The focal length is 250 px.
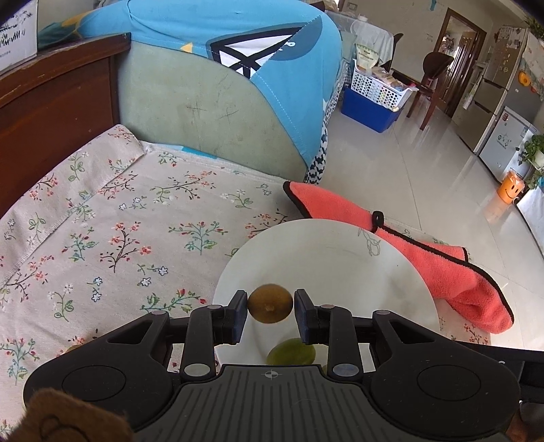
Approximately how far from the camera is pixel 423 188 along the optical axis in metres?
1.110

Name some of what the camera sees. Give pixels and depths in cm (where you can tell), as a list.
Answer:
- floral tablecloth (119,238): 21.8 cm
- wooden cabinet (51,101)
- white plate (340,251): 24.4 cm
- brown kiwi-like fruit (270,303): 13.8 cm
- green fruit (291,352): 15.5 cm

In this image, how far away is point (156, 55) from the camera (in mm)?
254

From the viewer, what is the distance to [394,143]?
4.690ft

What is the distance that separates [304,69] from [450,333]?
33.7 centimetres

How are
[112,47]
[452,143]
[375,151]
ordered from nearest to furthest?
[112,47], [375,151], [452,143]

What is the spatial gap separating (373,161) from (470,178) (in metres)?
1.084

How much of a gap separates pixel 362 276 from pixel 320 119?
0.634 ft

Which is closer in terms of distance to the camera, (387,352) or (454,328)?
(387,352)

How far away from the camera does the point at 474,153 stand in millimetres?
2067

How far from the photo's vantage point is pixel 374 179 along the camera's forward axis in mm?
1039

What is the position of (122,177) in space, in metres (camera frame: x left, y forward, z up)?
(0.196, 0.285, 0.075)

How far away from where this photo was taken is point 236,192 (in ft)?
0.994

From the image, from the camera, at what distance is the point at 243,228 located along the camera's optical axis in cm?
26.2

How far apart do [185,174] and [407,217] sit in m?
0.875

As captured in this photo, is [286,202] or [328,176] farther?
[328,176]

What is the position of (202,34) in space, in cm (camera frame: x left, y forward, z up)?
(8.4, 22.5, 24.0)

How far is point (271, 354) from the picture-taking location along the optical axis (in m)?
0.156
